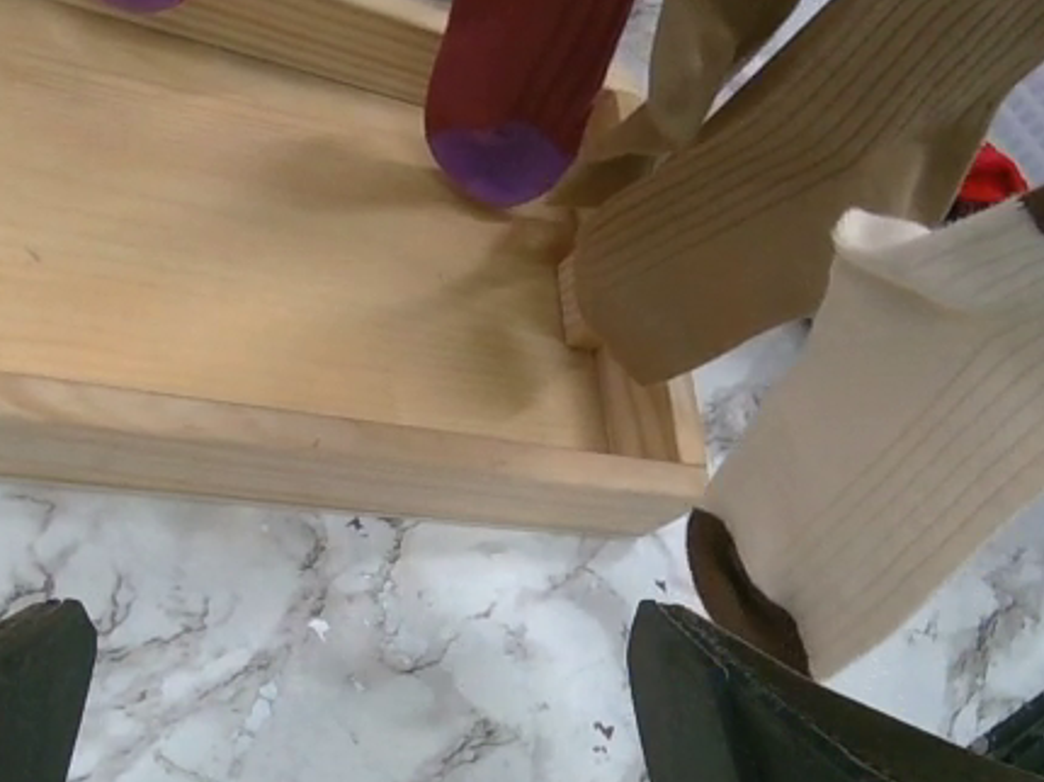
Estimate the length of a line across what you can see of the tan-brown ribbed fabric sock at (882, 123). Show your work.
Actual size ≈ 7.1 cm
Endpoints: (802, 33), (951, 200)
Apparent size = sqrt((951 - 802)^2 + (200 - 33)^2) = 224 px
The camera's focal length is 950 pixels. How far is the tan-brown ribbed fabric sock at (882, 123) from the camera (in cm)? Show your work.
Distance = focal length * actual size / apparent size = 950 * 7.1 / 224 = 30.1 cm
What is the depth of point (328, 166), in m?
0.44
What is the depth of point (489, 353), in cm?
44.1
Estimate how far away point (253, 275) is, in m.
0.40
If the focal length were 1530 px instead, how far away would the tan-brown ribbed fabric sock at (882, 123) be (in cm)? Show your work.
Distance = focal length * actual size / apparent size = 1530 * 7.1 / 224 = 48.5 cm
